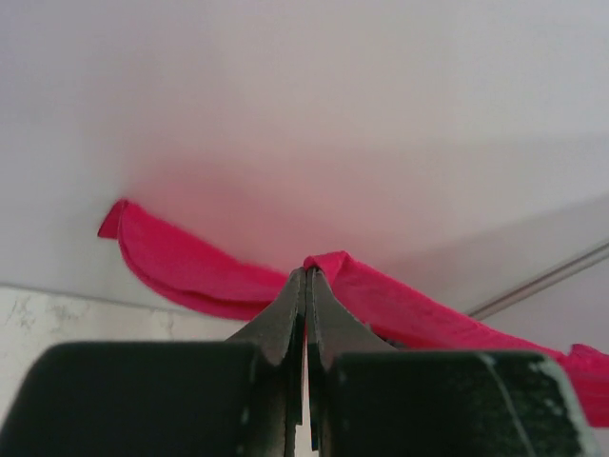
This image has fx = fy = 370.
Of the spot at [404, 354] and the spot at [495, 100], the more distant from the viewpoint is the spot at [495, 100].
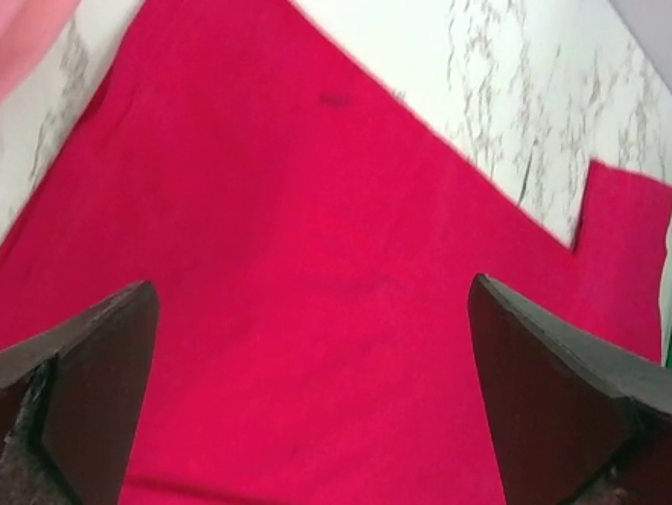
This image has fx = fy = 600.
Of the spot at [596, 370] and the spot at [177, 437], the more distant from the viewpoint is the spot at [177, 437].
